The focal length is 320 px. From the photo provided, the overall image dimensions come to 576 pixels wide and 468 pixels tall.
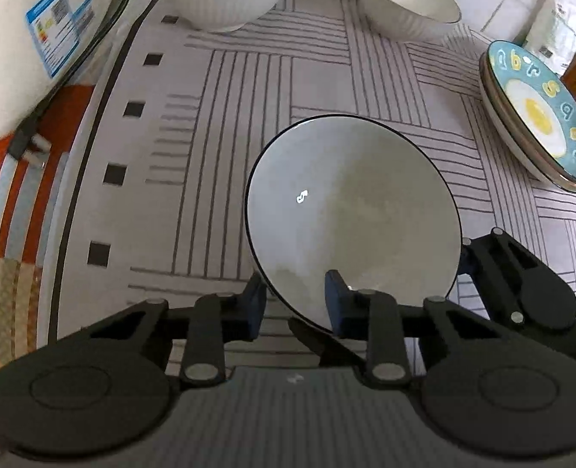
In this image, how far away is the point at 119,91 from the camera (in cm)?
21.0

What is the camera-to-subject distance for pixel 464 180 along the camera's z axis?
0.241m

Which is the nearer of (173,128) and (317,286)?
(317,286)

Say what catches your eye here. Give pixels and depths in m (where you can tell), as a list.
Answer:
- white rice cooker (11, 34)
- large white bowl (354, 206): 0.184 m
- striped mat (246, 111): 0.226 m

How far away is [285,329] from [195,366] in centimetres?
12.3

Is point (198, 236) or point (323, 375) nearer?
point (323, 375)

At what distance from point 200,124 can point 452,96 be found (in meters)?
0.247

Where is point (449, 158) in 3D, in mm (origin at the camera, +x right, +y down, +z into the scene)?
(139, -62, 245)

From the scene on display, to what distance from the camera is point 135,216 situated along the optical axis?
188 millimetres

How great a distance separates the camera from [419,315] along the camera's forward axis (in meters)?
0.091

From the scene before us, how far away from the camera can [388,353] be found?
69 mm

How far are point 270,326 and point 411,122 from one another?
7.90 inches

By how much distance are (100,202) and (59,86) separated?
0.109 meters

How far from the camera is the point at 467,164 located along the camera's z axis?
0.814ft

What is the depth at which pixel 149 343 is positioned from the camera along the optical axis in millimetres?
74

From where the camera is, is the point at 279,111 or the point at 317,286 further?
the point at 279,111

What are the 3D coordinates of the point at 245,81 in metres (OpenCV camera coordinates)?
(-0.034, -0.122, 0.235)

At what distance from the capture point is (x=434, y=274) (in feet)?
0.502
